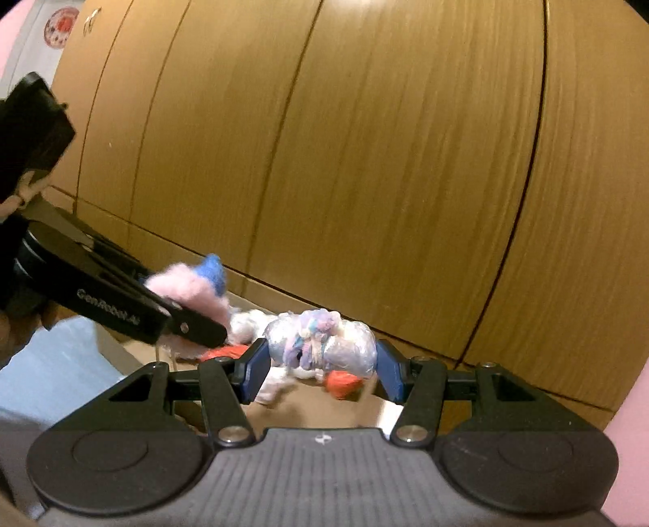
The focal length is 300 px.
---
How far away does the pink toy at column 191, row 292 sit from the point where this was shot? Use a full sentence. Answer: In camera coordinates, the pink toy at column 191, row 292 has a depth of 16.7 cm.
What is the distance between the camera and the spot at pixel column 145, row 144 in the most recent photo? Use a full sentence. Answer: The range from the camera to the spot at pixel column 145, row 144 in the most recent photo is 48.4 cm.
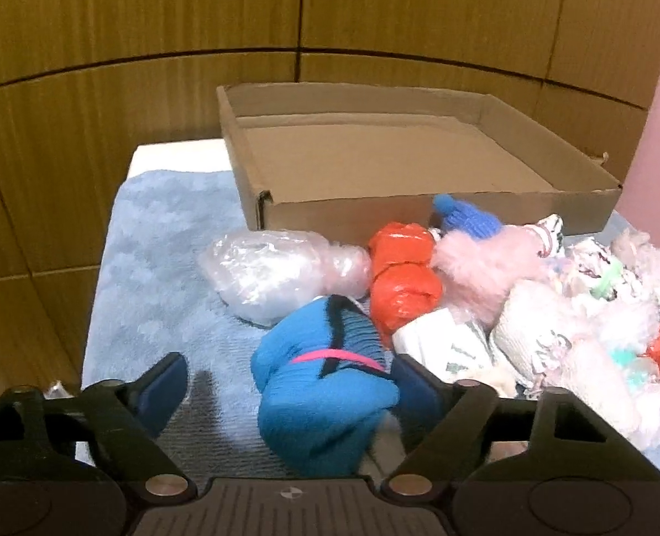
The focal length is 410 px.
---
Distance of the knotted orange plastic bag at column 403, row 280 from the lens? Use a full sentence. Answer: The distance from the camera to the knotted orange plastic bag at column 403, row 280 is 18.3 cm.
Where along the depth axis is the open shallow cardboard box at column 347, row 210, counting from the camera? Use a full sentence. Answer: From the lens, the open shallow cardboard box at column 347, row 210 is about 21.2 cm away.
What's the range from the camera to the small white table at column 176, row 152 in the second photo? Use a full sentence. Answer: The camera depth at the small white table at column 176, row 152 in the second photo is 34.5 cm.
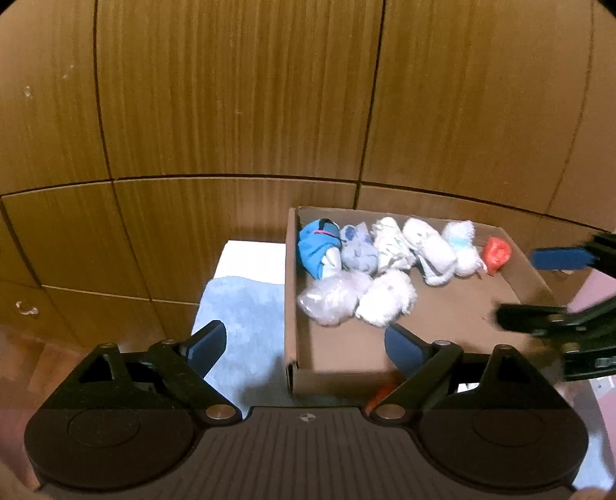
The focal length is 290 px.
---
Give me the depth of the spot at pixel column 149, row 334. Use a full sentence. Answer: The distance between the lens and the spot at pixel column 149, row 334 is 54.3 cm.
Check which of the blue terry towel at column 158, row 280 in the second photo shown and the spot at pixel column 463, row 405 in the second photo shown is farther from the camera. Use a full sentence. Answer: Of the blue terry towel at column 158, row 280 in the second photo shown and the spot at pixel column 463, row 405 in the second photo shown, the more remote from the camera is the blue terry towel at column 158, row 280 in the second photo shown.
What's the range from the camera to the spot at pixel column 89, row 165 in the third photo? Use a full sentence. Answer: The z-distance from the camera to the spot at pixel column 89, row 165 in the third photo is 30.4 cm.
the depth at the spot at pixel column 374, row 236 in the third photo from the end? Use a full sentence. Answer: The camera depth at the spot at pixel column 374, row 236 in the third photo from the end is 36.7 cm.
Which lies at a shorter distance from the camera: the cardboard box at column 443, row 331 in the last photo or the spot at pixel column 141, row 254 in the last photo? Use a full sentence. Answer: Of the cardboard box at column 443, row 331 in the last photo and the spot at pixel column 141, row 254 in the last photo, the lower depth value goes to the cardboard box at column 443, row 331 in the last photo.
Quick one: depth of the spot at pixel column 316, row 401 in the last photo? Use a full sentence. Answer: Seen from the camera, the spot at pixel column 316, row 401 in the last photo lies at a depth of 21.0 cm.
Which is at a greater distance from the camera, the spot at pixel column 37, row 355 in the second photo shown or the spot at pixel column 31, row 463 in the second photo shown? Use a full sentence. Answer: Of the spot at pixel column 37, row 355 in the second photo shown and the spot at pixel column 31, row 463 in the second photo shown, the one sitting further away is the spot at pixel column 37, row 355 in the second photo shown.
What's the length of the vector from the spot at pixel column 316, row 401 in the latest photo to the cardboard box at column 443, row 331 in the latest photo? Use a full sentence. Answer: Taking depth into account, the spot at pixel column 316, row 401 in the latest photo and the cardboard box at column 443, row 331 in the latest photo are 15.2 cm apart.
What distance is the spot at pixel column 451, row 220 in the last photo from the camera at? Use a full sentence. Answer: From where the picture was taken, the spot at pixel column 451, row 220 in the last photo is about 37.0 cm away.
